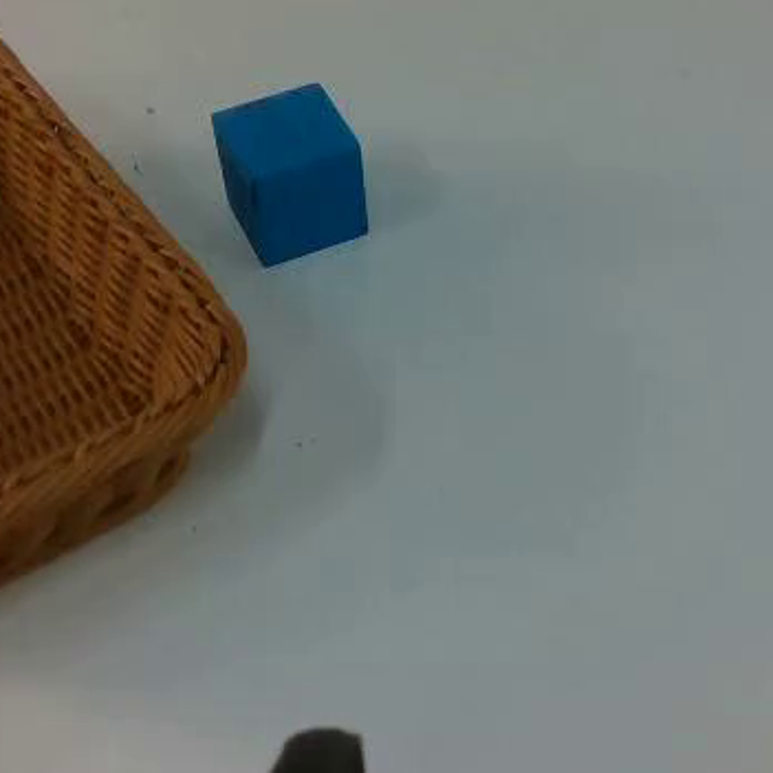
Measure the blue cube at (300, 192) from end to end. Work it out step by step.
Real size ~ 6.7 cm
Opposite edges: (271, 95), (317, 249)
Apparent size = sqrt((317 - 271)**2 + (249 - 95)**2) = 161 px
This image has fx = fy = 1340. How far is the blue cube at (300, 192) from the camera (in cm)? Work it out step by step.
Distance from the camera = focal length * real size / apparent size = 1340 * 6.7 / 161 = 55.8 cm
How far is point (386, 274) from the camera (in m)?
0.575
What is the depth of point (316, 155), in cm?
54.8
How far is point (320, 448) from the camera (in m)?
0.514
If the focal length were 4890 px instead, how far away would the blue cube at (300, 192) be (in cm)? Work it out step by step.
Distance from the camera = focal length * real size / apparent size = 4890 * 6.7 / 161 = 203.5 cm
